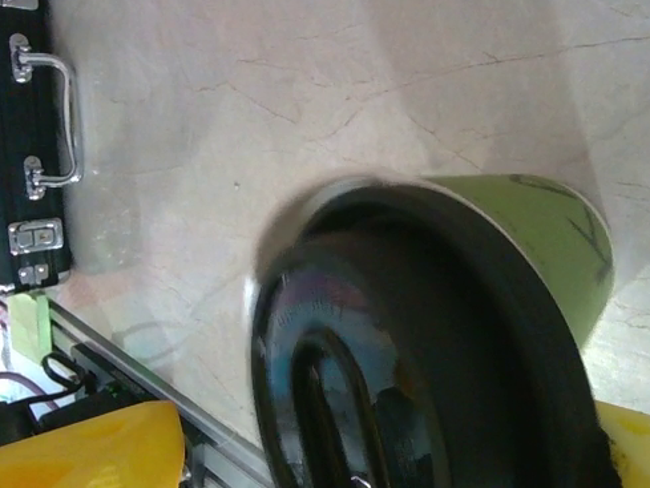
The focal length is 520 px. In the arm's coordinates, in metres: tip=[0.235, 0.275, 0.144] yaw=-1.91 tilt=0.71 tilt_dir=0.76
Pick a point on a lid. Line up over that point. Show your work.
Lid: at (407, 403)
Going straight down, the gripper lands at: (369, 428)
Error right in the picture: about 0.013 m
Error up in the picture: about 0.011 m
Picture right, in the arm's axes = (cos(yaw), sin(yaw)) = (cos(-1.91), sin(-1.91)) = (-0.333, -0.943)
Picture up, in the arm's axes = (-sin(yaw), cos(yaw)) = (0.943, -0.333)
Move = error right * picture right + error up * picture up = 0.013 * (-0.333, -0.943) + 0.011 * (0.943, -0.333) = (0.006, -0.016) m
New position = tip + move = (0.235, 0.275) + (0.006, -0.016) = (0.241, 0.259) m
Length of the move = sqrt(0.006^2 + (-0.016)^2) = 0.017 m
Lined up to begin with (within 0.02 m)? 0.017 < 0.02, so yes
